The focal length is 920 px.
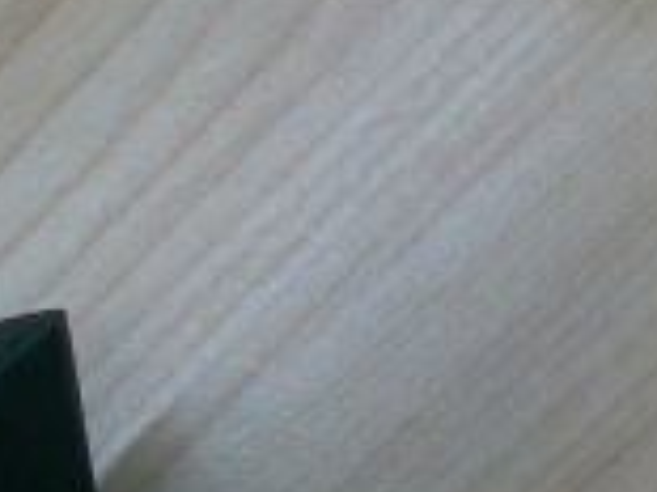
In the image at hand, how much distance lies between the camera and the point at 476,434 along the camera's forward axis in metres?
0.10

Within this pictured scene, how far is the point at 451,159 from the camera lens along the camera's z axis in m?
0.11

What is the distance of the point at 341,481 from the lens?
95 mm

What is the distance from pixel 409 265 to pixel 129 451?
37 millimetres

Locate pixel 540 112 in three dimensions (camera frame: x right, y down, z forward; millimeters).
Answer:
(27, -17, 115)

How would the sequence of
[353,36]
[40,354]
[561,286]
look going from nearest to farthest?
1. [40,354]
2. [561,286]
3. [353,36]

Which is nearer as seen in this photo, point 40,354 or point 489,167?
point 40,354

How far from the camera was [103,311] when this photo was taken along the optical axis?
10.8cm

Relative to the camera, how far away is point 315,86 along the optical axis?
12.0 cm

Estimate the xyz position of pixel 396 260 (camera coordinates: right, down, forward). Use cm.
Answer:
(0.8, 0.2, 10.7)

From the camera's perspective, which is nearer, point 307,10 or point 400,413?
point 400,413

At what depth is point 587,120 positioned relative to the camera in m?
0.11

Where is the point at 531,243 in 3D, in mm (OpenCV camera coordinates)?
(24, 0, 106)

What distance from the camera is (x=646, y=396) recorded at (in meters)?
0.10

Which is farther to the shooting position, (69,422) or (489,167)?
(489,167)

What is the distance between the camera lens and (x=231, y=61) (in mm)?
124

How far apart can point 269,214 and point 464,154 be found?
0.081 feet

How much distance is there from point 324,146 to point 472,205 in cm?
2.0

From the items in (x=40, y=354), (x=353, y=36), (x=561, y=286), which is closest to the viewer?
(x=40, y=354)

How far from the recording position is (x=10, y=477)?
75 mm
